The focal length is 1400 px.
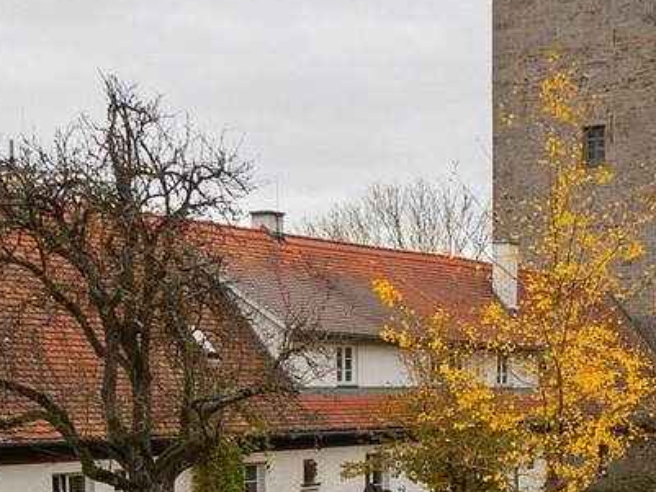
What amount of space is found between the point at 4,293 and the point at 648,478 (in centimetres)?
1536

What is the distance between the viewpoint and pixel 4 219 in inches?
710

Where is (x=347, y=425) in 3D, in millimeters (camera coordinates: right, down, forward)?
(389, 3569, 27843)

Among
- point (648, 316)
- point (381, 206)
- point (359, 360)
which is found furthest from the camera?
point (381, 206)

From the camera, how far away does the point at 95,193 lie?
17.9 metres

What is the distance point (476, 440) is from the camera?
20803 mm

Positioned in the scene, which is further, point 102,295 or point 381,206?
point 381,206

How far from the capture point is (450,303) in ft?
113

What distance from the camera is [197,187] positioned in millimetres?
18322

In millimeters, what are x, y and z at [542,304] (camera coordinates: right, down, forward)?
(3180, 874, 20837)

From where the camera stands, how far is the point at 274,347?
93.1 ft

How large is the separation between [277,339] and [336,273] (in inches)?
171

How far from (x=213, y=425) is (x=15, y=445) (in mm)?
3388

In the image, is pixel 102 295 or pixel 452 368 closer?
pixel 102 295

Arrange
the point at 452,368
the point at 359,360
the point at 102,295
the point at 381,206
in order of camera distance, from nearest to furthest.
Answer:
the point at 102,295 < the point at 452,368 < the point at 359,360 < the point at 381,206

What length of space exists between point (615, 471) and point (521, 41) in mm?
12134

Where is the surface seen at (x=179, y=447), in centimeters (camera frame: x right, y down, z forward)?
(-193, 260, 1815)

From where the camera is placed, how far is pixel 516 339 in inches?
850

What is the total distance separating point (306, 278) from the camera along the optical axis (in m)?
31.1

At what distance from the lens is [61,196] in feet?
59.2

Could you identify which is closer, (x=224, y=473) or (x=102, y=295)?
(x=102, y=295)

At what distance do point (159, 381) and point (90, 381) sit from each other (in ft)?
3.90

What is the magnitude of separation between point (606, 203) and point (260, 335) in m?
12.4
